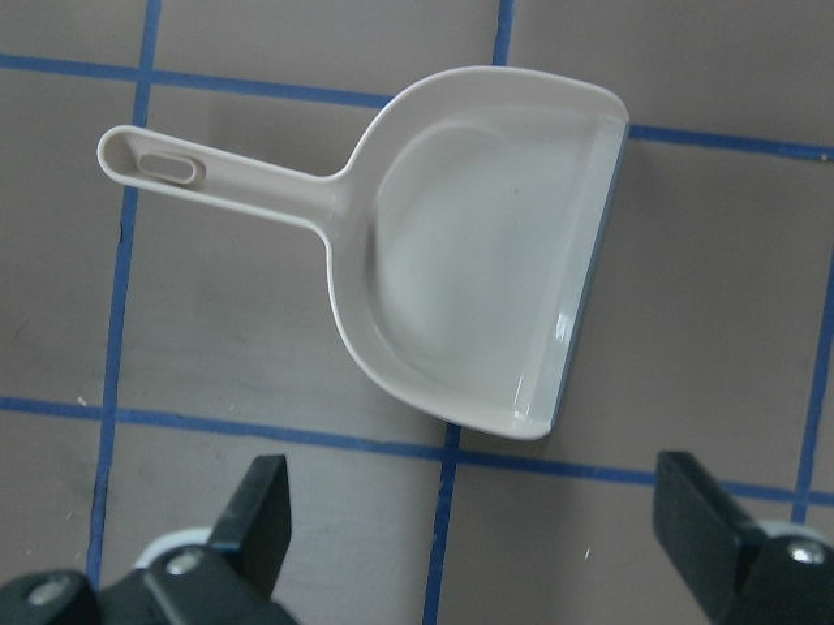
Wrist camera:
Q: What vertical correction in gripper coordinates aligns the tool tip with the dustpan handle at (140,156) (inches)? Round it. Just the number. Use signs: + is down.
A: -3
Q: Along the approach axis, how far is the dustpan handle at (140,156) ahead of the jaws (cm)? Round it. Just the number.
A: 20
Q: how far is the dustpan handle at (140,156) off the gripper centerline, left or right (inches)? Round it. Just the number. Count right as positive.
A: -7
